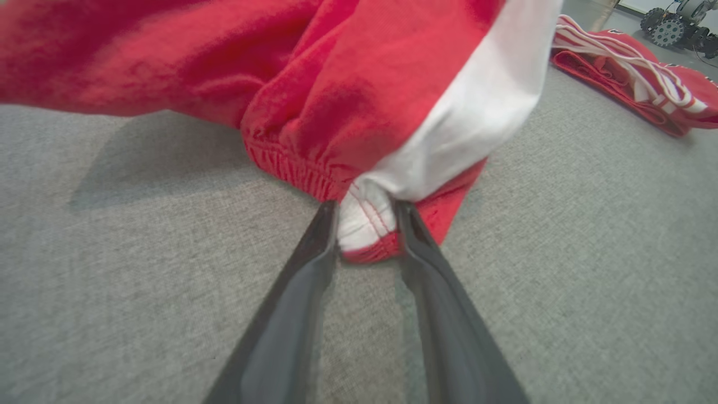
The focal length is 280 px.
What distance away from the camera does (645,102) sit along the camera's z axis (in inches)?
8.89

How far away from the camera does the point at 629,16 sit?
2797 millimetres

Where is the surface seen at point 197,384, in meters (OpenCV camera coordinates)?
(-0.043, 0.052, 0.072)

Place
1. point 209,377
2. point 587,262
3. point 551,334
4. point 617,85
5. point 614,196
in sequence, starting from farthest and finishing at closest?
1. point 617,85
2. point 614,196
3. point 587,262
4. point 551,334
5. point 209,377

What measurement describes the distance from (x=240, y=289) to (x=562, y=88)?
0.292 meters

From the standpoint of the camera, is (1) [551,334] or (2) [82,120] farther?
(2) [82,120]

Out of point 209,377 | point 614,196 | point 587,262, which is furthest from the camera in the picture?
point 614,196

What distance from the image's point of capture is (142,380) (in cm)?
7.0

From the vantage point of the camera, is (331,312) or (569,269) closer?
(331,312)

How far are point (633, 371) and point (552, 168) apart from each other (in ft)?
0.334

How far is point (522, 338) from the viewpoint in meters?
0.092

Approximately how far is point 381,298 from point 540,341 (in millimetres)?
57

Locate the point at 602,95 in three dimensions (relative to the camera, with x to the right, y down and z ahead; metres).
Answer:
(0.226, -0.090, 0.243)

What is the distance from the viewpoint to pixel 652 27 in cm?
208.4

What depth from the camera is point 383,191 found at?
0.097m

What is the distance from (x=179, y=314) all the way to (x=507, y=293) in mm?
112

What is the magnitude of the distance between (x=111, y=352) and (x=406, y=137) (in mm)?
105

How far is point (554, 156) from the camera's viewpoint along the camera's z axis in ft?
0.532

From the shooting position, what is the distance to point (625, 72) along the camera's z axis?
0.233m

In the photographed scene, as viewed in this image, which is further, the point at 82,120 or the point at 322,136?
the point at 82,120

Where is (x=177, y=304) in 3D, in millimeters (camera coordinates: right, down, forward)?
(-56, 35, 84)

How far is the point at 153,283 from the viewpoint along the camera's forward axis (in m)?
0.087

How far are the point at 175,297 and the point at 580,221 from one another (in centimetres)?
17.4
